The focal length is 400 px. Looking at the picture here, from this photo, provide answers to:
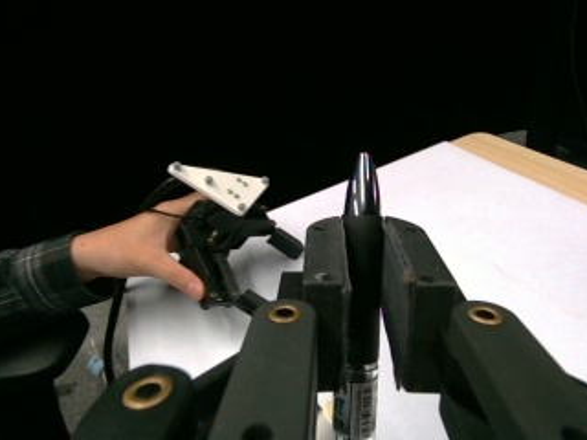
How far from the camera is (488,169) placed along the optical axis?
1.720ft

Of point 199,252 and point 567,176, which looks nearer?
point 199,252

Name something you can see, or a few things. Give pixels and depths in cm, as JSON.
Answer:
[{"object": "pen", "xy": [362, 241], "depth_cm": 9.9}]

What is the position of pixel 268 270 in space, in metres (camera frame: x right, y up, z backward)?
(-0.027, -0.057, -0.454)

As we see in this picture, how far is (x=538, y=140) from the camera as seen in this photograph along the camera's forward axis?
4.901 ft

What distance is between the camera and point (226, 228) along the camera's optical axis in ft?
1.247

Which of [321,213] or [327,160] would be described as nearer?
[321,213]

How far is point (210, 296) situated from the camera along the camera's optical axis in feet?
1.158

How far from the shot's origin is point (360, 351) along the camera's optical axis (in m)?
0.104

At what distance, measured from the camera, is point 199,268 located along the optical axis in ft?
1.201

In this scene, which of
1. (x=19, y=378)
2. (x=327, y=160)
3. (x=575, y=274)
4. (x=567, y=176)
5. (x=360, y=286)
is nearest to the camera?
(x=360, y=286)

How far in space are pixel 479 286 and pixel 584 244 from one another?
0.120 meters

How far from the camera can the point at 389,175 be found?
0.565 metres

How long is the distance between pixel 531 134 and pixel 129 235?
1590mm

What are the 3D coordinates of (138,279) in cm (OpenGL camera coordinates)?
(-18.6, -7.2, -49.6)

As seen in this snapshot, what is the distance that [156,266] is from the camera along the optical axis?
370 mm

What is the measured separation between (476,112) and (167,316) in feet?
4.008

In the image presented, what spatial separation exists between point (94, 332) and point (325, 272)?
5.012 ft
